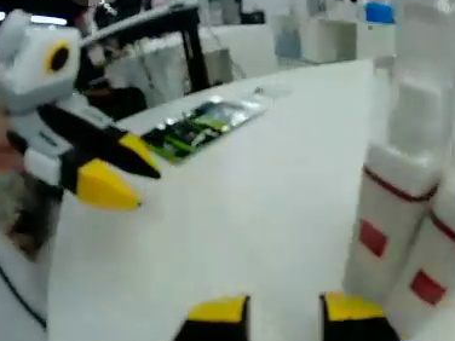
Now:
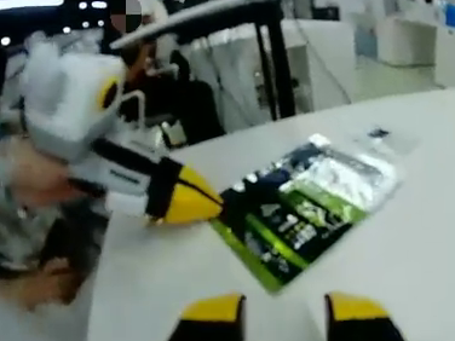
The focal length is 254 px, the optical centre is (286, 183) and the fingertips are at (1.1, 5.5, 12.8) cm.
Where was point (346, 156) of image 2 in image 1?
[235, 105]
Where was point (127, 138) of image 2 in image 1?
[80, 108]
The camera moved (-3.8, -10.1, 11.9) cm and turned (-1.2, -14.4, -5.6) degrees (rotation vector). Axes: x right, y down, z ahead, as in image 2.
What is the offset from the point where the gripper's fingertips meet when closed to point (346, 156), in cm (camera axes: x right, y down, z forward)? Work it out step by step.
Match in image 1: (235, 105)
Lens distortion: too large to triangulate
Depth by eye ~ 25.4 cm
Right of the camera ~ 6.2 cm
Down from the camera ~ -2.8 cm
From the fingertips = (right, down, depth) - fingertips = (6.2, -2.8, 25.4) - (1.1, 5.5, 12.8) = (5.1, -8.3, 12.6) cm
If I closed now, would that point be between the fingertips? no
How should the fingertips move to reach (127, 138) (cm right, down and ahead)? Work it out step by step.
Match in image 1: (80, 108)
Lens distortion: too large to triangulate
Depth by eye ~ 19.1 cm
Right of the camera ~ -14.1 cm
Down from the camera ~ -4.0 cm
From the fingertips = (right, down, depth) - fingertips = (-14.1, -4.0, 19.1) - (1.1, 5.5, 12.8) = (-15.2, -9.5, 6.3) cm
If I closed now, would that point be between the fingertips? no
